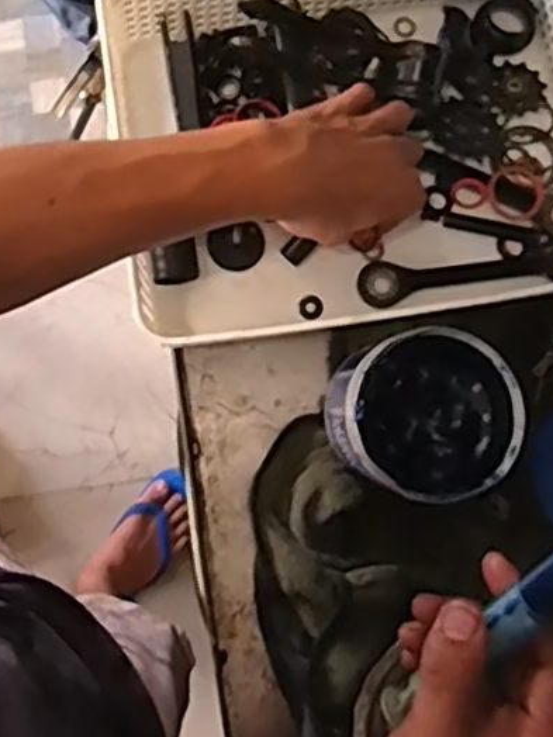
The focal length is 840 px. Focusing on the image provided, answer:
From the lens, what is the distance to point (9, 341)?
140.8 cm

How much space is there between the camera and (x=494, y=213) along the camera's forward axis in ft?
1.933

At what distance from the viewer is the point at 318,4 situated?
574 millimetres

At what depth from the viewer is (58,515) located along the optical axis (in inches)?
55.73

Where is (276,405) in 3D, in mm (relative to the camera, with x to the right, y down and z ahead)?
(-1, 23, 599)

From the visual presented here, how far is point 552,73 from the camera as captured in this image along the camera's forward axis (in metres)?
0.597

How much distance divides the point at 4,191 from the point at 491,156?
0.365 metres

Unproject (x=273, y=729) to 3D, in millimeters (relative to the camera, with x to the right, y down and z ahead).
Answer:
(-4, 234, 601)

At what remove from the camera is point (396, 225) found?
576 mm

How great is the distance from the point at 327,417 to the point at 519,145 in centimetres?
23.7

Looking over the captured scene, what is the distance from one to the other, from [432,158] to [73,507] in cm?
101.3

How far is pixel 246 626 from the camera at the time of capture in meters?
0.590

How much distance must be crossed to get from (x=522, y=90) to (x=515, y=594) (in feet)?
1.233

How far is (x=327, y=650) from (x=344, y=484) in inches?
4.03

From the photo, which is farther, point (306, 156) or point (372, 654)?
point (372, 654)

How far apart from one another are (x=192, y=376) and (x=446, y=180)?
0.740 feet

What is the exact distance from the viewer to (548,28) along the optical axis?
591 millimetres

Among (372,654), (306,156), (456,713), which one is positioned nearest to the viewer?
(456,713)

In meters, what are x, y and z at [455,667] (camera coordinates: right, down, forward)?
(0.073, 0.121, 0.379)

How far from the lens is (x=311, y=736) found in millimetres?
572

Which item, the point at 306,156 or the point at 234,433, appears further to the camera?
the point at 234,433

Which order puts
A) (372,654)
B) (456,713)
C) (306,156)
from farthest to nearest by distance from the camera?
(372,654)
(306,156)
(456,713)
